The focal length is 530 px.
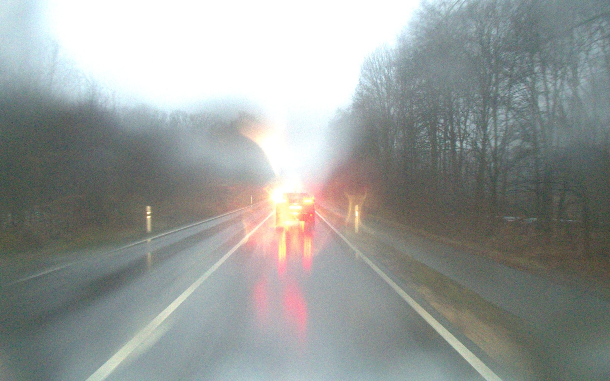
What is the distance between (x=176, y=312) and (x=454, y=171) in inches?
1097

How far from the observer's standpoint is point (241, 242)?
51.6 ft

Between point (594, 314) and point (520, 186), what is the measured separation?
1694 centimetres

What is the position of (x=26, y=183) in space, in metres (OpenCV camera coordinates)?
(-14.51, -0.35, 27.94)

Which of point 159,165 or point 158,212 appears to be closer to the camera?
point 158,212

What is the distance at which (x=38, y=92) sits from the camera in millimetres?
27960

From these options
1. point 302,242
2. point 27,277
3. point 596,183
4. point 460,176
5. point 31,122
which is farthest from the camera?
point 460,176

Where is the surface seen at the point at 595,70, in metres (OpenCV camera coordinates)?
(9.01, -3.55, 16.48)

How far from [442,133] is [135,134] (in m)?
25.6

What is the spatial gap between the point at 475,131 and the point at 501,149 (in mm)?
3027

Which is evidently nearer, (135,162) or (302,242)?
(302,242)

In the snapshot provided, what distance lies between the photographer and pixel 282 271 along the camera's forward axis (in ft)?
74.1

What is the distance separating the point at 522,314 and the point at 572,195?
1321cm

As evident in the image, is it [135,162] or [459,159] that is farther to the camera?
[135,162]

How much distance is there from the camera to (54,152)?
3078 cm

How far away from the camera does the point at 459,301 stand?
7868 millimetres

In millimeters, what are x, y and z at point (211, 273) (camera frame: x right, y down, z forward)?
(-1752, 1494, 10054)

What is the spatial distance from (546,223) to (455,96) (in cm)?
1216

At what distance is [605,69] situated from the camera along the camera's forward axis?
52.7ft

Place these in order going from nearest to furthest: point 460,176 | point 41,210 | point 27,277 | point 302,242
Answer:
point 27,277 → point 302,242 → point 41,210 → point 460,176

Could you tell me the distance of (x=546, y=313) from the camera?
7.51 m

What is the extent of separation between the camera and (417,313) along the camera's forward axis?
7051 millimetres

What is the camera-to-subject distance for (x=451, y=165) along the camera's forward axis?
109ft
